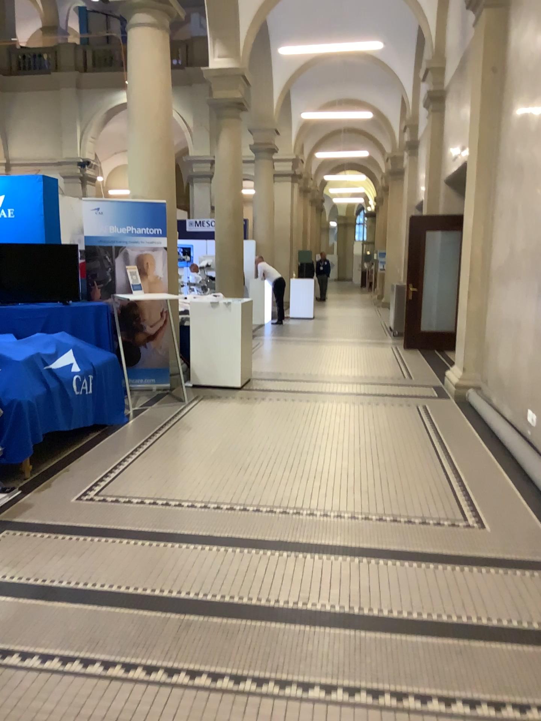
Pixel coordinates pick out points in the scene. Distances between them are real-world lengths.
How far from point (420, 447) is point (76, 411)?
267 cm

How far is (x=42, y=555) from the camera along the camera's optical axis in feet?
9.68

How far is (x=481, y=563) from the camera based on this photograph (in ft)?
9.72

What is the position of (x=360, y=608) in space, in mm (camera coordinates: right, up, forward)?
(392, -1099, 2564)

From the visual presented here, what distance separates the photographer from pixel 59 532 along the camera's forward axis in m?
3.19

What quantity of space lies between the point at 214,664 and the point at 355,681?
20.0 inches

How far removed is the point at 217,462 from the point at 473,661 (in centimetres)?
247

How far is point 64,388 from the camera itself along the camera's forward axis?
14.2ft

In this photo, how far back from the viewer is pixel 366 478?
13.4 ft

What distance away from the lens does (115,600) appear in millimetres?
2586

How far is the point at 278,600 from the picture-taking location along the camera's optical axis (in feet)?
8.61

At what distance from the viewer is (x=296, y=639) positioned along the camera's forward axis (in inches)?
92.2

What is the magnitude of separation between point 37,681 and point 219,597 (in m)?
0.82

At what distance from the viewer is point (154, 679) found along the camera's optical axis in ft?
6.90

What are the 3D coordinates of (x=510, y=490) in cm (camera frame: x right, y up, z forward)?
(159, -91, 394)

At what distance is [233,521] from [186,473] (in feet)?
2.79

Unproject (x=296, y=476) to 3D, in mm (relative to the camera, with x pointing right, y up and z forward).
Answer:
(183, -852, 4121)
